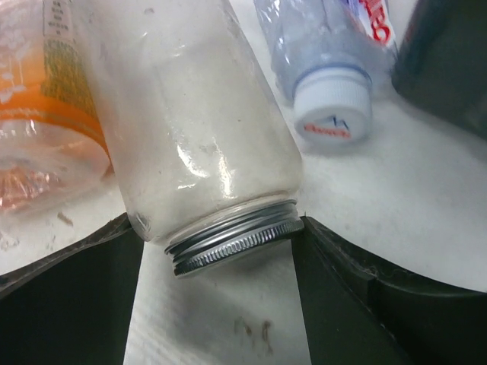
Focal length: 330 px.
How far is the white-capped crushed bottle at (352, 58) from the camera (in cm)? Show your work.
True size: about 5.1 cm
Edge pixels: (277, 78), (395, 47)
Size in pixels = sqrt((395 - 277)^2 + (78 - 47)^2) = 122 px
Distance from the camera = focal length * true size / size in pixels = 330 * 5.1 / 122 = 13.8 cm
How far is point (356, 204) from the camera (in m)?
0.155
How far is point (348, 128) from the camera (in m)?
0.133
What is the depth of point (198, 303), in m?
0.160
